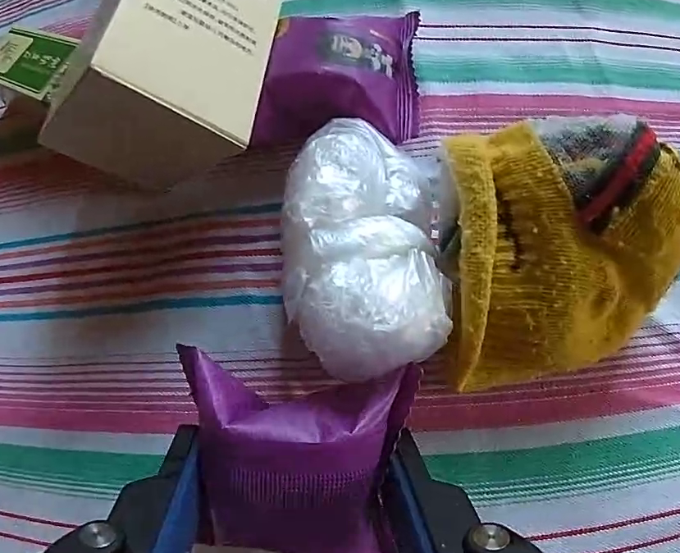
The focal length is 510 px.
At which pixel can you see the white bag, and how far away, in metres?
(362, 251), 0.113 metres

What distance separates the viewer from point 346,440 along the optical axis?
3.87 inches

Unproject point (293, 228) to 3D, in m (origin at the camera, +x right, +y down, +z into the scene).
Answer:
(-0.011, -0.012, 0.124)

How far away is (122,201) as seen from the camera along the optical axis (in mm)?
169

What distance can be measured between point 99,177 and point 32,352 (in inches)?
2.77

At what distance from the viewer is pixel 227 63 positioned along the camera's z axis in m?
0.136

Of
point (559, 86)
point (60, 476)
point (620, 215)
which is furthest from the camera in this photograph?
point (559, 86)

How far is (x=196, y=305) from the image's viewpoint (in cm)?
15.2

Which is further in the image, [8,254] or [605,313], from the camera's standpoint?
[8,254]

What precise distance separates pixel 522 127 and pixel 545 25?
98 mm

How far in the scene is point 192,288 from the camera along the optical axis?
0.154 meters

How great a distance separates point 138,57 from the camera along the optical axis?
0.379 feet

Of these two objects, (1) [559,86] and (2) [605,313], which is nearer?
(2) [605,313]

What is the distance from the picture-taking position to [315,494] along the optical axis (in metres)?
0.099

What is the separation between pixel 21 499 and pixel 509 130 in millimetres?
188

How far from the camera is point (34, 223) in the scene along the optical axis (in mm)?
171

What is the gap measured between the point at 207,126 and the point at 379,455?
0.311 feet

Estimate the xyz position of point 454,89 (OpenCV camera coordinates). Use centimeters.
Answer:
(4.2, -6.7, 16.9)
